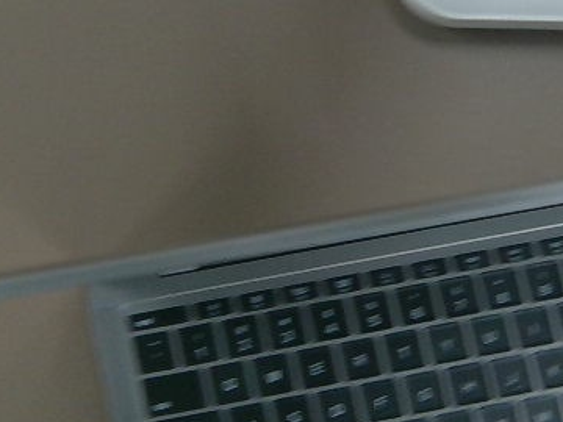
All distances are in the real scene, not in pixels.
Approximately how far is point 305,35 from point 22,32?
127mm

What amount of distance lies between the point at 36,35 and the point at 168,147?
0.08m

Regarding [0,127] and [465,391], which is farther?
[0,127]

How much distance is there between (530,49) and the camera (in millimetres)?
315

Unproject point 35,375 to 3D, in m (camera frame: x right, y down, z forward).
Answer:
(-0.104, 0.069, 0.322)

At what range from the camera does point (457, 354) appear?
0.996ft

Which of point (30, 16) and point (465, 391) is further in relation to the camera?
point (30, 16)

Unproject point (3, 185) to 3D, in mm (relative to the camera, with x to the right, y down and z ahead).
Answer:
(-121, -12, 329)

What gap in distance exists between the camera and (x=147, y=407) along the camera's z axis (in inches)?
12.32

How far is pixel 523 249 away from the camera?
304mm

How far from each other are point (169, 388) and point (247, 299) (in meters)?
0.05

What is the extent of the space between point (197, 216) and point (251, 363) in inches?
2.63

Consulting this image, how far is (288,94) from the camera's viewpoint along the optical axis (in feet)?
1.05

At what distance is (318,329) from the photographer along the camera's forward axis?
0.31 metres

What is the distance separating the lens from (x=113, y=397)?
0.32 metres

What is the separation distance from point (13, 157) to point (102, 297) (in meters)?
0.07

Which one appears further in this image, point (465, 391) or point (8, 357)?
point (8, 357)

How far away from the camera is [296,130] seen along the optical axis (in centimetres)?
32.0

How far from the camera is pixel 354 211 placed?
0.32 m

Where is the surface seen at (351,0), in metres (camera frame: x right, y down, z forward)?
(0.031, -0.094, 0.319)

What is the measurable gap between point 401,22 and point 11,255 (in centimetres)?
19.9
